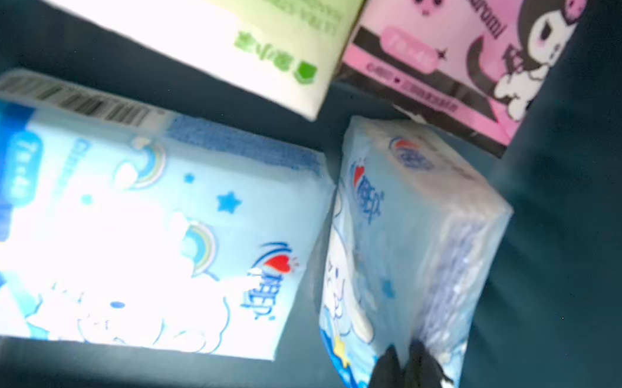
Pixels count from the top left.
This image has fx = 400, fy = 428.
The spot at (x=115, y=127) lies at roughly 9.4 centimetres from the camera.
The spot at (x=341, y=175) sits 11.7 centimetres from the camera.
Of the spot at (x=371, y=319) and the spot at (x=506, y=13), the one in front from the camera's view is the spot at (x=506, y=13).
The distance from the camera to the spot at (x=45, y=163) is 9.1 centimetres.
From the viewpoint of this photo, the spot at (x=260, y=174) is 9.7 centimetres away.
From the lens, the spot at (x=426, y=313) is about 8.4 centimetres away.
